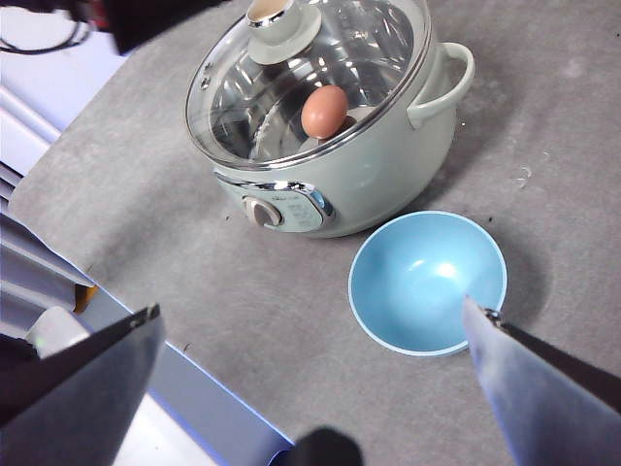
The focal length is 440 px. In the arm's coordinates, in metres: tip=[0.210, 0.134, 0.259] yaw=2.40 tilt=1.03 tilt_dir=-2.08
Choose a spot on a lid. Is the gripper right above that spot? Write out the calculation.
Lid: at (367, 49)
Where the gripper would land: (433, 451)
Gap right in the picture ~ 0.001 m
Gap up in the picture ~ 0.345 m
Picture right, in the arm's axes = (cos(yaw), sin(yaw)) = (cos(2.40), sin(2.40)) = (-0.737, 0.675)
Picture up, in the arm's axes = (-sin(yaw), cos(yaw)) = (-0.675, -0.737)
Move = gap right * picture right + gap up * picture up = 0.001 * (-0.737, 0.675) + 0.345 * (-0.675, -0.737) = (-0.234, -0.254) m
Target = tip + move = (0.210, 0.134) + (-0.234, -0.254) = (-0.024, -0.120) m
Length of the move = sqrt((-0.234)**2 + (-0.254)**2) = 0.345 m
Lined up (within 0.02 m)? 0.345 >= 0.02, so no
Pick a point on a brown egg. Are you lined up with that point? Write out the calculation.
Brown egg: at (324, 111)
Where the gripper would land: (433, 451)
Gap right in the picture ~ -0.049 m
Gap up in the picture ~ 0.289 m
Picture right, in the arm's axes = (cos(yaw), sin(yaw)) = (cos(2.40), sin(2.40)) = (-0.737, 0.675)
Picture up, in the arm's axes = (-sin(yaw), cos(yaw)) = (-0.675, -0.737)
Move = gap right * picture right + gap up * picture up = -0.049 * (-0.737, 0.675) + 0.289 * (-0.675, -0.737) = (-0.159, -0.246) m
Target = tip + move = (0.210, 0.134) + (-0.159, -0.246) = (0.051, -0.112) m
Length of the move = sqrt((-0.159)**2 + (-0.246)**2) = 0.293 m
Lined up (within 0.02 m)? 0.293 >= 0.02, so no
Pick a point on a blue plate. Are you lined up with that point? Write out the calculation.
Blue plate: at (414, 269)
Where the gripper would land: (433, 451)
Gap right in the picture ~ 0.009 m (measured parallel to the ground, though from here the point appears left of the landing spot)
Gap up in the picture ~ 0.140 m
Picture right, in the arm's axes = (cos(yaw), sin(yaw)) = (cos(2.40), sin(2.40)) = (-0.737, 0.675)
Picture up, in the arm's axes = (-sin(yaw), cos(yaw)) = (-0.675, -0.737)
Move = gap right * picture right + gap up * picture up = 0.009 * (-0.737, 0.675) + 0.140 * (-0.675, -0.737) = (-0.101, -0.097) m
Target = tip + move = (0.210, 0.134) + (-0.101, -0.097) = (0.109, 0.037) m
Length of the move = sqrt((-0.101)**2 + (-0.097)**2) = 0.140 m
Lined up (within 0.02 m)? 0.140 >= 0.02, so no
